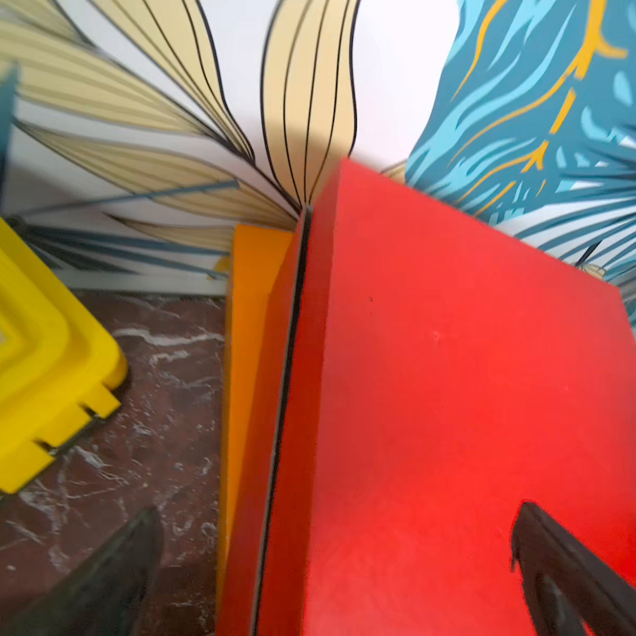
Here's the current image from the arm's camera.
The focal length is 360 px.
[request] Assuming the camera doesn't move, which way should the red shoebox at (x=453, y=396) be pushed sideways so it sits in the horizontal centre of the image?
[reply] left
[request] Would 150 mm of travel straight ahead put the fingertips further forward than the red shoebox at (x=453, y=396)?
[reply] yes
